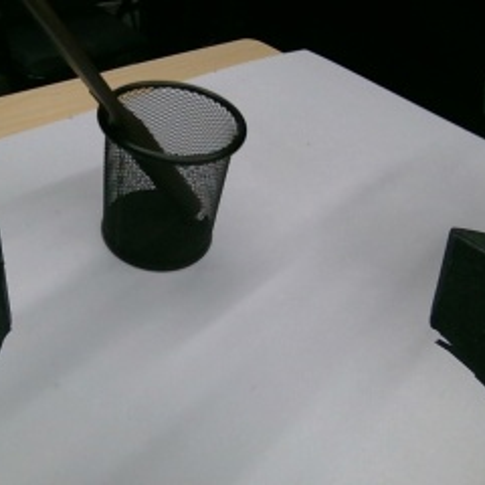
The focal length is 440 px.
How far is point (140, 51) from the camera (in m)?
1.14
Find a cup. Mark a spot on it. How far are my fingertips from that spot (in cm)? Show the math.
Where the fingertips would meet: at (231, 250), depth ≈ 11.2 cm
Cup: at (158, 215), depth ≈ 27.2 cm
Forward = object depth - fingertip depth = 27.2 - 11.2 = 16.0 cm
Right of the fingertips ≈ -3.0 cm
Down from the fingertips ≈ -1.9 cm
Distance = sqrt(forward^2 + right^2 + down^2) = sqrt(16.0^2 + (-3.0)^2 + (-1.9)^2) = 16.4 cm
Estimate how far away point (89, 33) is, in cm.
106.3
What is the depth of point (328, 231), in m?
0.36
